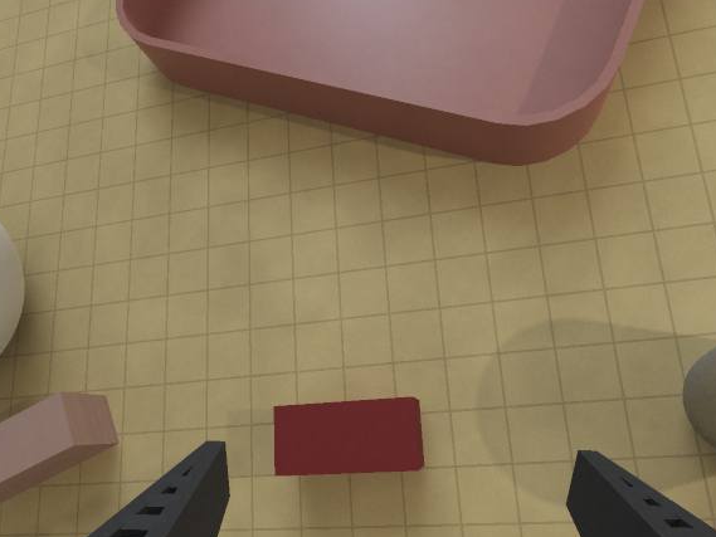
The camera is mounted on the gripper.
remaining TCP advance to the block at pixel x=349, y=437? 9.4 centimetres
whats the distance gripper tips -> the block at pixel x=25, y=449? 22.7 centimetres
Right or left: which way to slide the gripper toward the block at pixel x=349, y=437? left
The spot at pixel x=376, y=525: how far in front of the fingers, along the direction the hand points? 9.4 centimetres
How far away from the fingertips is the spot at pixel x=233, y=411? 17.1 centimetres
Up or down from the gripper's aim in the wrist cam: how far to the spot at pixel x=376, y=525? 10.3 centimetres down
